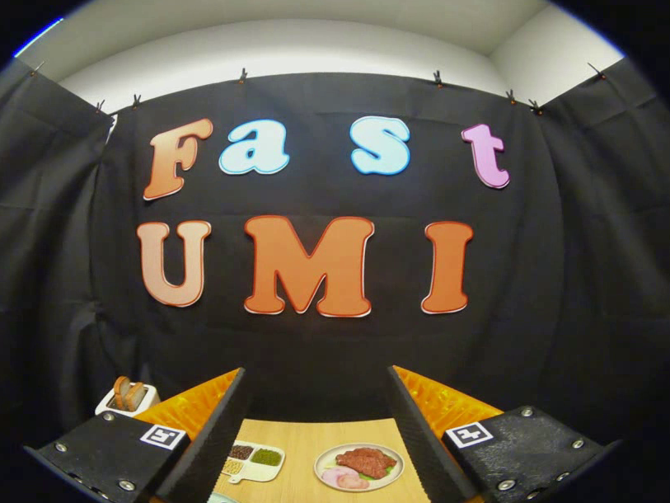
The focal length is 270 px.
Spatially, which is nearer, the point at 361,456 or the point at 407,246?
the point at 361,456

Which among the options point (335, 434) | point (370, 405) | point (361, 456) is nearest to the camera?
point (361, 456)

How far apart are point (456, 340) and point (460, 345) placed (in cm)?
2.7

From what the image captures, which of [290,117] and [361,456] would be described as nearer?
[361,456]

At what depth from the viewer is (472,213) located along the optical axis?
74.7 centimetres

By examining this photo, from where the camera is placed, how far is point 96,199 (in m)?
0.692

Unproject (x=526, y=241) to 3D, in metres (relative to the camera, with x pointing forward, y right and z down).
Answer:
(0.741, 0.642, -0.045)

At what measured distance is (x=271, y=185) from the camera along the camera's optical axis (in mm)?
742

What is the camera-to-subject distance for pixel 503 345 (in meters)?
0.736

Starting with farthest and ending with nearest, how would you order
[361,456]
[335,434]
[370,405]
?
[370,405] > [335,434] > [361,456]

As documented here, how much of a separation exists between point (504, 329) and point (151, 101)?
65.74 inches

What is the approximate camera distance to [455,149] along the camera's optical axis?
75.2cm

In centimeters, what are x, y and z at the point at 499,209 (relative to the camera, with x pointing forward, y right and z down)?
(75.1, 53.5, -16.1)

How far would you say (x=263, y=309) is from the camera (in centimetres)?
73.3

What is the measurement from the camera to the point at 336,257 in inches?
28.92

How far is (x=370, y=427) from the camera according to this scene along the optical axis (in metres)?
0.597

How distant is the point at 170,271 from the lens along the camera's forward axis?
74.1 centimetres

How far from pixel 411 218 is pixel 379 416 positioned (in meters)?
0.731

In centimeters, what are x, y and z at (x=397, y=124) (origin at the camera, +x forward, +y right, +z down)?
(75.9, 20.4, -46.6)

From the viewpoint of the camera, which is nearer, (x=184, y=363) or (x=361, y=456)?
(x=361, y=456)

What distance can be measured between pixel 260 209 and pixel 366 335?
513 mm

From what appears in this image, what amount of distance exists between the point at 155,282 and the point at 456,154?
3.556 feet

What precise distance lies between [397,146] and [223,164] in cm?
53.6
